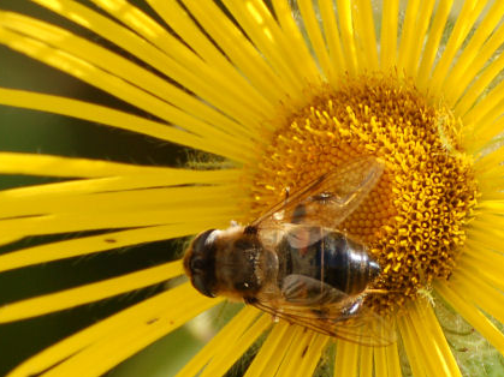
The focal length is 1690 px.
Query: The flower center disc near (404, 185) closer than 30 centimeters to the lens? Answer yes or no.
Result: Yes.
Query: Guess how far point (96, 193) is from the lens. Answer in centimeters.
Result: 14 centimeters.
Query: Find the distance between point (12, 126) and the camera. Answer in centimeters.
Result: 18 centimeters.
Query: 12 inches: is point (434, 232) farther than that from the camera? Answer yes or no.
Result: No.
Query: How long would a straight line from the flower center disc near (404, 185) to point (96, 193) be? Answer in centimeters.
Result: 3 centimeters.
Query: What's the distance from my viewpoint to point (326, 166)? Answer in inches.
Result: 5 inches.
